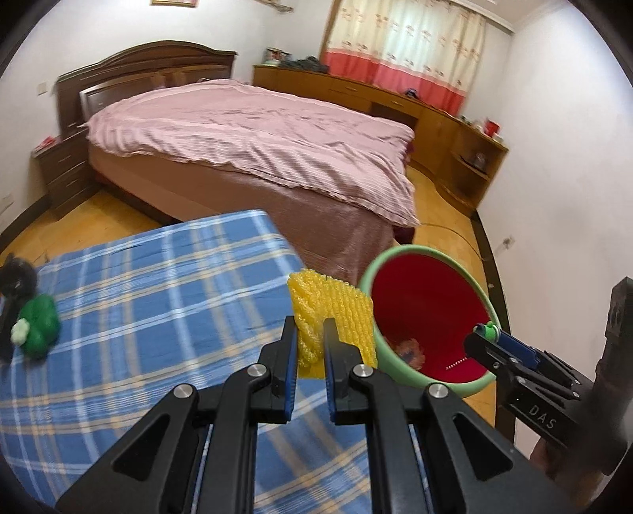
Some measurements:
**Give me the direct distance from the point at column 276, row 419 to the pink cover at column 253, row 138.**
Approximately 90.4 centimeters

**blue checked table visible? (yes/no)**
Yes

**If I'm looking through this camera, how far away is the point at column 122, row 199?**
Approximately 114.9 centimeters

